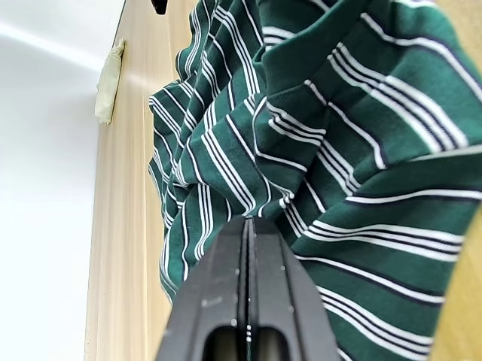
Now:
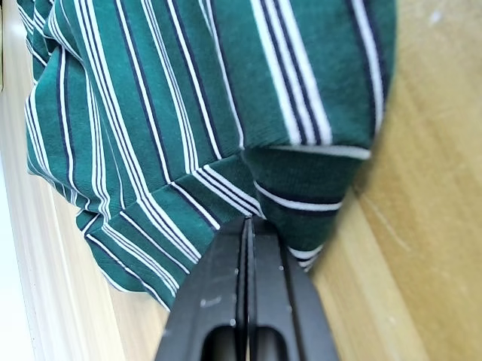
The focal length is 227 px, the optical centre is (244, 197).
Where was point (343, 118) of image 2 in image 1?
moved
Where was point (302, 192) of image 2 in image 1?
moved
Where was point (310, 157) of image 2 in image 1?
moved
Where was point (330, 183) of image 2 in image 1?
moved
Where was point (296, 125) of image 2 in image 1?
moved
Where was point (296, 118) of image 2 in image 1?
moved
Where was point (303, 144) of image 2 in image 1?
moved
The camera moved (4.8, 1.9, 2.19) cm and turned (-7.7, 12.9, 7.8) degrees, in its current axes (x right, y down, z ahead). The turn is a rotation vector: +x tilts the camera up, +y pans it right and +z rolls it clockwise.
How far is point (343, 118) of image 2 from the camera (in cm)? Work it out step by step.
Match in image 1: it moved, so can't triangulate
Depth by eye: about 6.3 cm
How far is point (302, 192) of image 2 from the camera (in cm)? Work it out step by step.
Match in image 1: it moved, so can't triangulate
Depth by eye: about 7.2 cm
